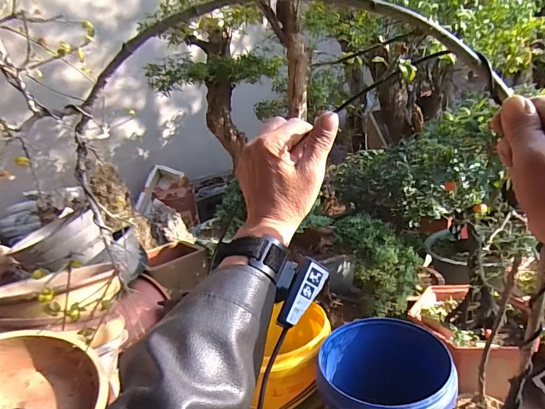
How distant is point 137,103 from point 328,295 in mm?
1804

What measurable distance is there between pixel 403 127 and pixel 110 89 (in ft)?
5.801

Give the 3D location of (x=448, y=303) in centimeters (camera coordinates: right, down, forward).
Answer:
(59.0, 33.1, 120.9)

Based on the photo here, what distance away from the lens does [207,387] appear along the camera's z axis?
0.263 metres

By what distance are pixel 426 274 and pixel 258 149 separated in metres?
1.339

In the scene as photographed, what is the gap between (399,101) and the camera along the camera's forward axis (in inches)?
72.26

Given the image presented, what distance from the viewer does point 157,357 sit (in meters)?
0.263

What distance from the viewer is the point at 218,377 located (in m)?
0.270

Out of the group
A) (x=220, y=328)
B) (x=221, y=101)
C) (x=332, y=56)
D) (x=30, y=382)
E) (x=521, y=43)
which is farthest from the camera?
(x=221, y=101)

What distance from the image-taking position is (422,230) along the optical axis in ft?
6.281

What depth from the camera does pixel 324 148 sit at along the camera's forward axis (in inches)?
14.36

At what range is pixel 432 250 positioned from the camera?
5.577 ft

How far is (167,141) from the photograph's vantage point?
8.696 ft

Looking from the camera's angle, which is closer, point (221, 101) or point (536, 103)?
point (536, 103)

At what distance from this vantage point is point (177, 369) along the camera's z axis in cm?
26.2

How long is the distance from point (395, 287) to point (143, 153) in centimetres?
188.9

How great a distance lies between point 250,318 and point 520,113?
0.902 feet

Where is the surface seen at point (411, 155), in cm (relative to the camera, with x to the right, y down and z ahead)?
(45.3, -16.0, 120.4)

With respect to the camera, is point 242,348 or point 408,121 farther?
point 408,121

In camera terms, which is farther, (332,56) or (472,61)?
(332,56)

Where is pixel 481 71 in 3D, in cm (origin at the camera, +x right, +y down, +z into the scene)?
(17.5, -11.1, 30.8)

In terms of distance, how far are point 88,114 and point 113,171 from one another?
1081mm

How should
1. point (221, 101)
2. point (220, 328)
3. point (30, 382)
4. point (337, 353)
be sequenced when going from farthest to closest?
point (221, 101)
point (337, 353)
point (30, 382)
point (220, 328)
